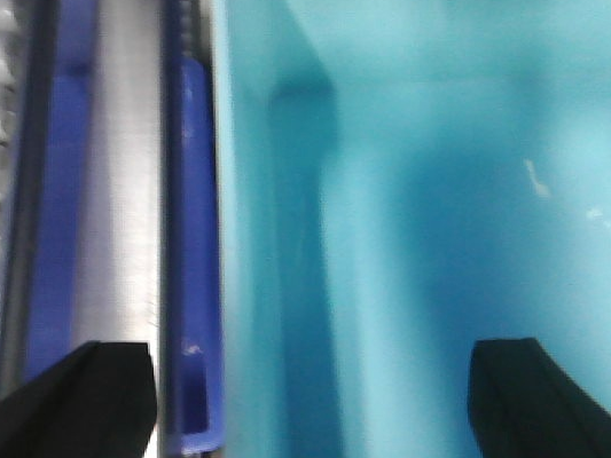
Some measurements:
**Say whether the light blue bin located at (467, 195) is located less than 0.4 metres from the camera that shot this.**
yes

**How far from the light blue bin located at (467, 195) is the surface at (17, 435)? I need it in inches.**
Straight line: 8.3 inches.

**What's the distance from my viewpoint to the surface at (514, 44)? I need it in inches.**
I'd estimate 9.6 inches.

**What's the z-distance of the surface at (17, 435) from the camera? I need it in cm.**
That's 7.8 centimetres.

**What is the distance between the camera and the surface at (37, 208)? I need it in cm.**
I'd estimate 29.5 centimetres.

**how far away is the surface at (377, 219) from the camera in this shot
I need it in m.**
Approximately 0.254 metres.

